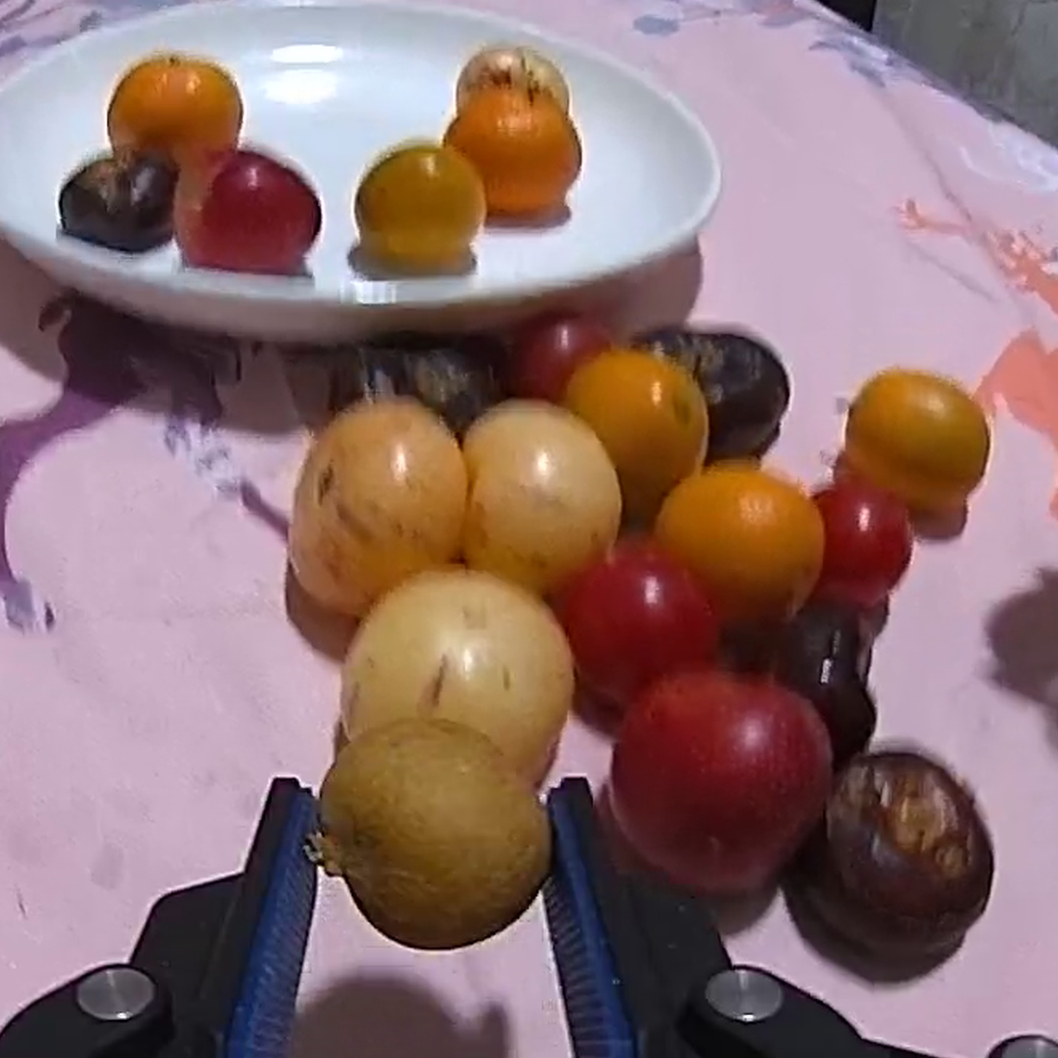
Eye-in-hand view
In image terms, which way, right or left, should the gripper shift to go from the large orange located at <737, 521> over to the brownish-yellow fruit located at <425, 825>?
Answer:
left
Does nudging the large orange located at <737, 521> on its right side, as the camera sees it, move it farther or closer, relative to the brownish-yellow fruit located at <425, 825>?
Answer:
closer
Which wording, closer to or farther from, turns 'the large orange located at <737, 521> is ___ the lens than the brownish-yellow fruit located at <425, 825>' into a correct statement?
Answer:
farther from
